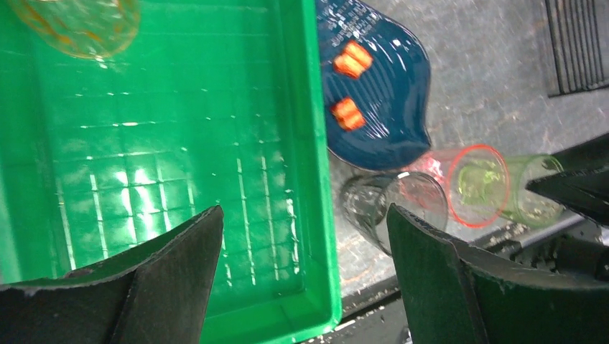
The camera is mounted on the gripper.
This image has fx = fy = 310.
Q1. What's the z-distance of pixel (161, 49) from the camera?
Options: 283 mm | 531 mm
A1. 283 mm

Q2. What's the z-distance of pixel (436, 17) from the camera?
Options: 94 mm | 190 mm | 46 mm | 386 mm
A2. 386 mm

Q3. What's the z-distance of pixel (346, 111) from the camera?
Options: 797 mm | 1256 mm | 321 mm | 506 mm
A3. 321 mm

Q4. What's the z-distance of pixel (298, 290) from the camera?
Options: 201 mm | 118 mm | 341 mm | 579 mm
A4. 341 mm

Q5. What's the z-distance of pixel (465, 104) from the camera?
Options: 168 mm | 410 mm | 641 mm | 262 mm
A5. 410 mm

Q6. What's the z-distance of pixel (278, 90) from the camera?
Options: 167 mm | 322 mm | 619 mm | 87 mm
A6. 322 mm

